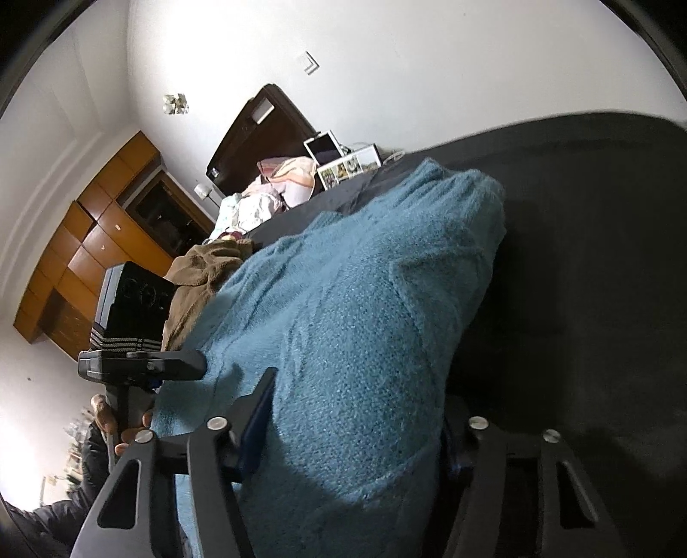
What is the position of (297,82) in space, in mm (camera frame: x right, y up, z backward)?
(-217, 910, -815)

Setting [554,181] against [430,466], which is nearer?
[430,466]

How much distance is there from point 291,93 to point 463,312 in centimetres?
124.6

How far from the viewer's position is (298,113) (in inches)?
38.65

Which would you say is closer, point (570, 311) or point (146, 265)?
point (570, 311)

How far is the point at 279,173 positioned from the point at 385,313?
53.85 inches

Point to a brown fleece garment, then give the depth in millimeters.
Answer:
(202, 266), 410 millimeters

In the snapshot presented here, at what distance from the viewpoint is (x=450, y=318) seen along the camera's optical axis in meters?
0.093

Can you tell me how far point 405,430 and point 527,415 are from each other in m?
0.076

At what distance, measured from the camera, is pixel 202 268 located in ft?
1.322

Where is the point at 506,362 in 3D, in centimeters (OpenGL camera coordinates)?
(8.4, -3.4, -11.9)

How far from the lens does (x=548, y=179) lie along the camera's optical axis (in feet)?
0.543

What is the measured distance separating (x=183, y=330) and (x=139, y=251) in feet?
11.127

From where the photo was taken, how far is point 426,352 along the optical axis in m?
0.082

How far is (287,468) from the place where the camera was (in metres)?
0.069

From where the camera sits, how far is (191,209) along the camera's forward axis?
10.688ft

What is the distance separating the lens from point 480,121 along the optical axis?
0.597m
